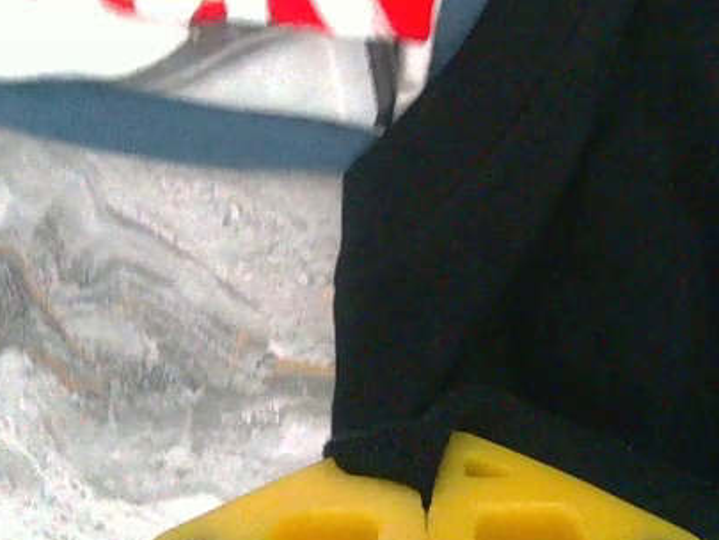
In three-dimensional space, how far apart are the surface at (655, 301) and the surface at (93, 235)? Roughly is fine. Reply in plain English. A straight line from the surface at (655, 301) to the surface at (93, 235) would be 7 inches long.
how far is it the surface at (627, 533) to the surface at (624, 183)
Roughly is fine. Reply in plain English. The distance separating the surface at (627, 533) and the surface at (624, 183) is roughly 6 inches.
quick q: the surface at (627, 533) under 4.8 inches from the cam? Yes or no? yes
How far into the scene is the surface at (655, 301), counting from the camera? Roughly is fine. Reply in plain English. The distance from the camera to the surface at (655, 301) is 7 inches.
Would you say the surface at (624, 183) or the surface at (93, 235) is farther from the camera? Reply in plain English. Of the surface at (624, 183) and the surface at (93, 235), the one with the larger depth is the surface at (93, 235).
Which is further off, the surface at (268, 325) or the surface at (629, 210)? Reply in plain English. Comparing the surface at (629, 210) and the surface at (268, 325), the more distant object is the surface at (268, 325).
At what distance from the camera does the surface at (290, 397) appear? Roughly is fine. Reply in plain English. The surface at (290, 397) appears at a camera distance of 9 inches.
